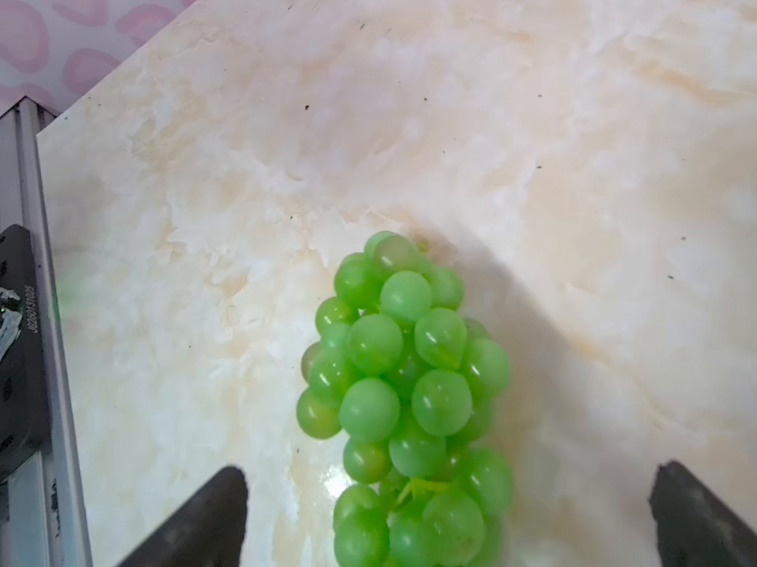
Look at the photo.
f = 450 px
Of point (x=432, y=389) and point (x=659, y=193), point (x=659, y=193) is lower.
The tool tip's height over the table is 87 mm.
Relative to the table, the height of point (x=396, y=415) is 54 mm.
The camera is 187 mm above the table.
